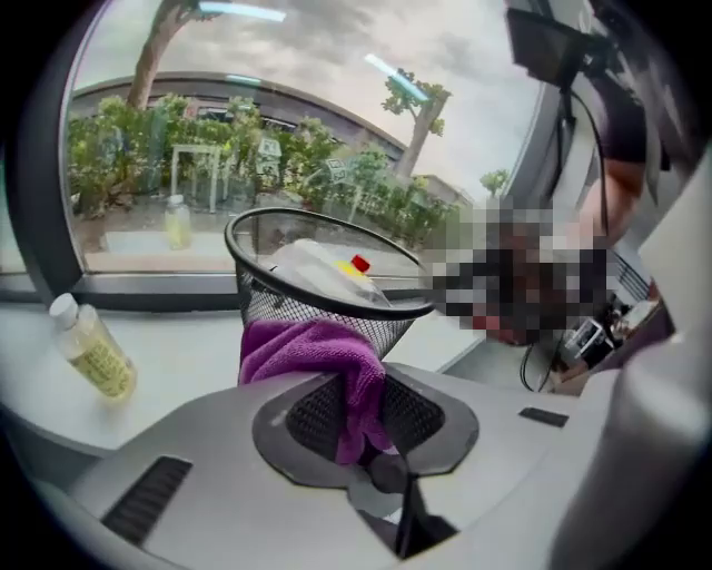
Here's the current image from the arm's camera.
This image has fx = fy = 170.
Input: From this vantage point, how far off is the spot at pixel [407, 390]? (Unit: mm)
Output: It's 70 millimeters away.
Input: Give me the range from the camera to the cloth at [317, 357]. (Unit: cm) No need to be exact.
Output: Approximately 9 centimeters.
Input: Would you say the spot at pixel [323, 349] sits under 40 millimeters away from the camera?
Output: No.
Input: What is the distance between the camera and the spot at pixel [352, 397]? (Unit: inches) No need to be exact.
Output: Around 3 inches.
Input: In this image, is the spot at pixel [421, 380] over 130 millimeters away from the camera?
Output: No.
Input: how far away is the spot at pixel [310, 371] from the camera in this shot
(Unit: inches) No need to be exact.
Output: The spot at pixel [310, 371] sits about 3 inches away.
